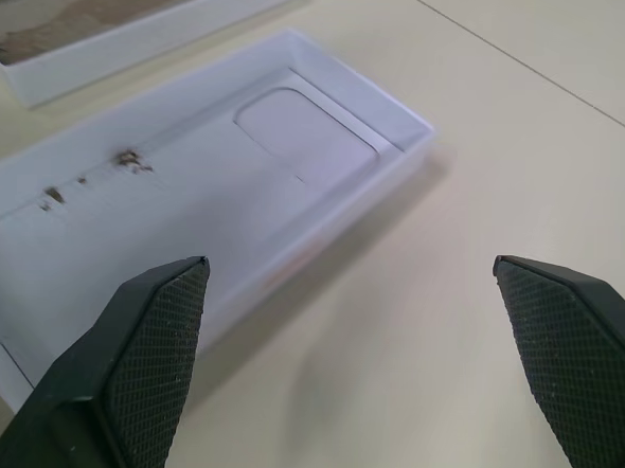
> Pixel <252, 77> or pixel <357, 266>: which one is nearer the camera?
pixel <357, 266>
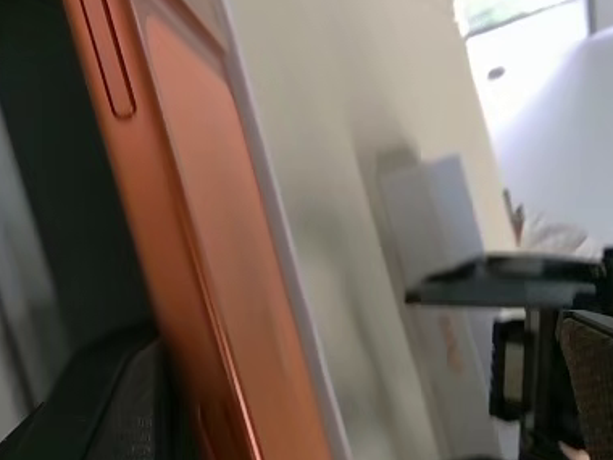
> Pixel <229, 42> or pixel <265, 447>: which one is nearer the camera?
pixel <265, 447>
